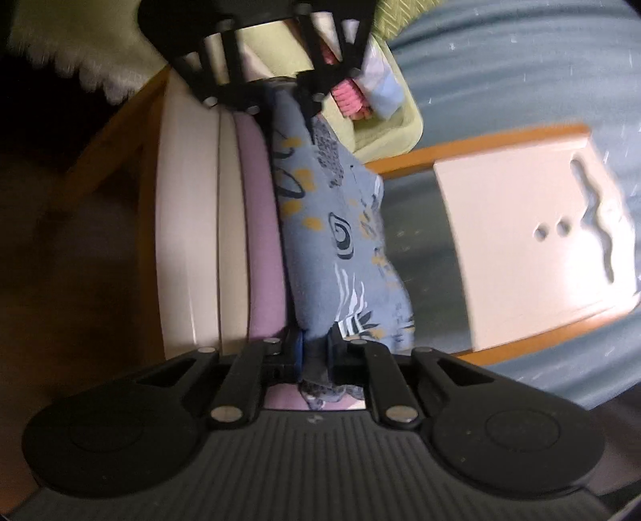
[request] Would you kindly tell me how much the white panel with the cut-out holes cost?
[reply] I'm afraid the photo can't tell me what the panel cost.
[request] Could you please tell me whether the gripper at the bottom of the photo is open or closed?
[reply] Its jaws look closed, or nearly so, around some fabric.
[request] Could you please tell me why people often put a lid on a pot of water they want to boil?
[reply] A lid keeps heat in, so the water boils sooner.
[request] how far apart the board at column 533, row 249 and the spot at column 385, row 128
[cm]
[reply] 41.7
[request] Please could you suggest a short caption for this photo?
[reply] A black gripper handling patterned cloth
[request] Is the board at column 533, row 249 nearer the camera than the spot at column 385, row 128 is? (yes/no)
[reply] yes
